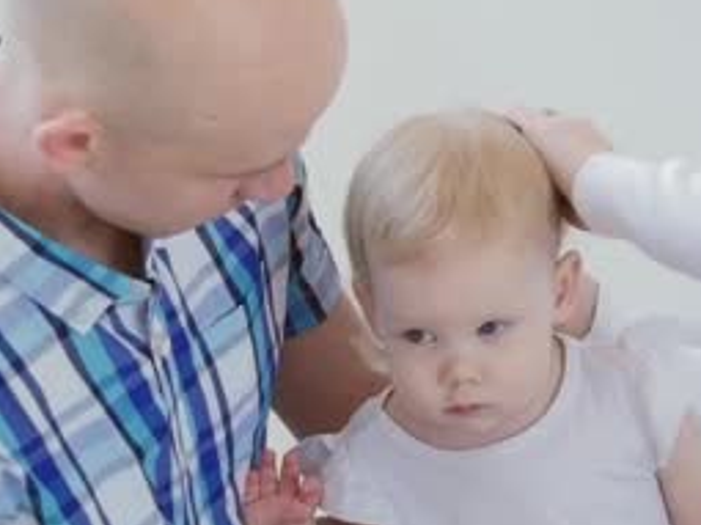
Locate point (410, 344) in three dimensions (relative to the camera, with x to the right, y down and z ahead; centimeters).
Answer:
(4, 5, 115)

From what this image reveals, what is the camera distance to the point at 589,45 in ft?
8.63

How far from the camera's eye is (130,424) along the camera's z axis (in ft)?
3.34

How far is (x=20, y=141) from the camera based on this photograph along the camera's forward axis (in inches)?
38.4

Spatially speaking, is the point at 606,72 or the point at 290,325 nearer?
the point at 290,325

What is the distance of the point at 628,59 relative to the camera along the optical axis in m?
2.62

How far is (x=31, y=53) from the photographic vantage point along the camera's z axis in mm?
944

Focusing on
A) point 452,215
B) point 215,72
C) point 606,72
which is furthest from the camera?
point 606,72

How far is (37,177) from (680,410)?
1.49ft

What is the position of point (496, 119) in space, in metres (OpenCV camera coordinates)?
(0.09, -0.09, 1.16)

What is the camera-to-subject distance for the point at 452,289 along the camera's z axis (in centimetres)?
111

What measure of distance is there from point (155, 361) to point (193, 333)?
0.06m

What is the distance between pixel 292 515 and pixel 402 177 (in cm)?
23

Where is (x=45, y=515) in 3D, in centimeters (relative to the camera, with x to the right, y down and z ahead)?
(-16, 14, 99)

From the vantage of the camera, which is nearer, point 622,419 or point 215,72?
point 215,72

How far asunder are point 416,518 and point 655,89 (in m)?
1.54

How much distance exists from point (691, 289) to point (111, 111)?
187 cm

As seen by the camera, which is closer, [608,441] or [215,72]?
[215,72]

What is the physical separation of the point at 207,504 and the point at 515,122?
12.5 inches

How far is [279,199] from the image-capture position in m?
1.08

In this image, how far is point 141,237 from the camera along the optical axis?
3.46 ft

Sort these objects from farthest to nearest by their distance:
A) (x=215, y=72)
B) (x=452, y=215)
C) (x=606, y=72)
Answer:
1. (x=606, y=72)
2. (x=452, y=215)
3. (x=215, y=72)

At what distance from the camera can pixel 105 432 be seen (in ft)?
3.30
